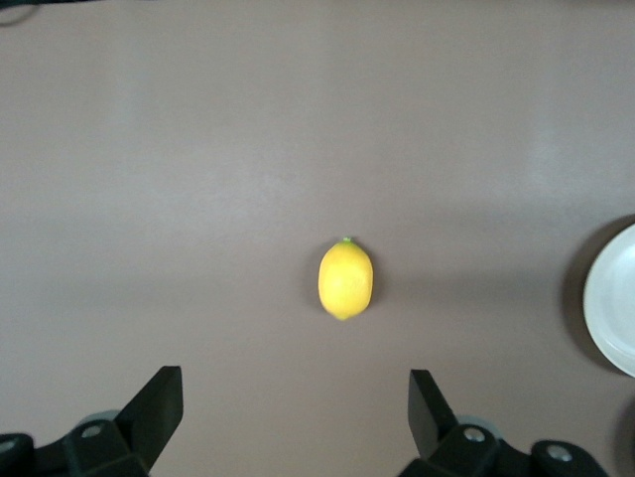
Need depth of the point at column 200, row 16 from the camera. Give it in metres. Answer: 0.465 m
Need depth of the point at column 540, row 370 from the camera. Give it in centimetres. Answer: 47.1 cm
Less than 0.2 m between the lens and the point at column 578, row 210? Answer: no
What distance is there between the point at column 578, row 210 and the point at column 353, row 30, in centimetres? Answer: 33.9 cm
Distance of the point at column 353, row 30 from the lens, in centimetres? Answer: 45.1 cm
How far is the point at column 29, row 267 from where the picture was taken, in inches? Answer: 20.3 in
